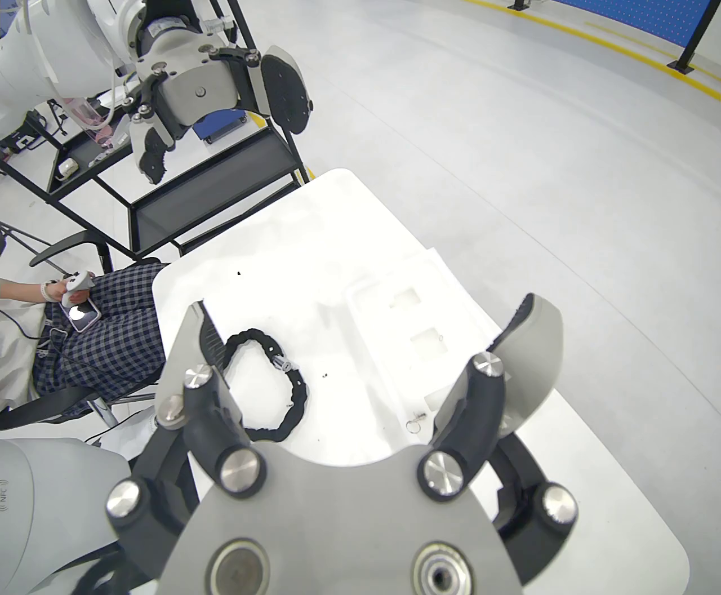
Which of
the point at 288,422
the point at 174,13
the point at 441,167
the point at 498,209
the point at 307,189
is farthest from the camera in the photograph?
the point at 441,167

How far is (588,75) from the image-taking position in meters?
1.64

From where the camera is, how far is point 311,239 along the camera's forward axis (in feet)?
2.11

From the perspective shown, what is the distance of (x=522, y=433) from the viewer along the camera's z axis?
391mm

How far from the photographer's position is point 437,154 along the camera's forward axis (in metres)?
1.55

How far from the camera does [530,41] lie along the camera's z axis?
6.480 feet

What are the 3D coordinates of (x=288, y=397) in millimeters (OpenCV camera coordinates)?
(-108, 200, 491)

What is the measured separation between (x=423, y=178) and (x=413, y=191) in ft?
0.37

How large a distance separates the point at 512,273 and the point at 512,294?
0.10m

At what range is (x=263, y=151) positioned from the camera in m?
1.19

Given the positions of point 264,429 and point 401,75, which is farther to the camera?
point 401,75

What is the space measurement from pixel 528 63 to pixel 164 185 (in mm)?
2577

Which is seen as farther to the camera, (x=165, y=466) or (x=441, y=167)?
(x=441, y=167)

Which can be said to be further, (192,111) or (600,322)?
(600,322)

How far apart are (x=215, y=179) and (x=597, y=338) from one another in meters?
1.68

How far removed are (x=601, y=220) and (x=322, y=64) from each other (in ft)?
8.52

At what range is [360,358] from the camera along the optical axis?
0.49m

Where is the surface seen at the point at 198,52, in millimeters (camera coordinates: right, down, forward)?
(-113, -180, 194)

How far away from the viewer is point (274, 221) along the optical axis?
697 mm

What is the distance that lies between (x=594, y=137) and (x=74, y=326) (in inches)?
96.36

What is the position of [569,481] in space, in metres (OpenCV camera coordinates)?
(0.321, 0.277, 0.352)

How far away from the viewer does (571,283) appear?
104.7cm

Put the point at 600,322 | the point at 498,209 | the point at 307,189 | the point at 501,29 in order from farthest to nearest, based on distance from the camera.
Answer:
the point at 501,29 → the point at 498,209 → the point at 600,322 → the point at 307,189
